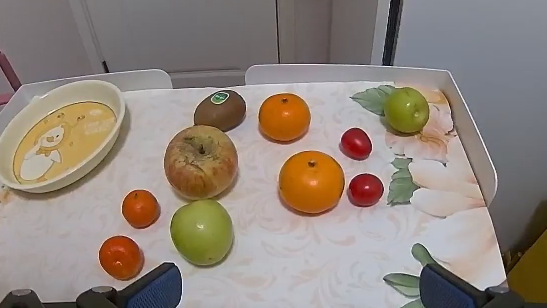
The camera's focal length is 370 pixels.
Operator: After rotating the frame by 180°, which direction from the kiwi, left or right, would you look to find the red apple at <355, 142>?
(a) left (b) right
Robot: a
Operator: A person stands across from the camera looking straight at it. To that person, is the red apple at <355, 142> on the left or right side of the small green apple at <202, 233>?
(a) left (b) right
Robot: a
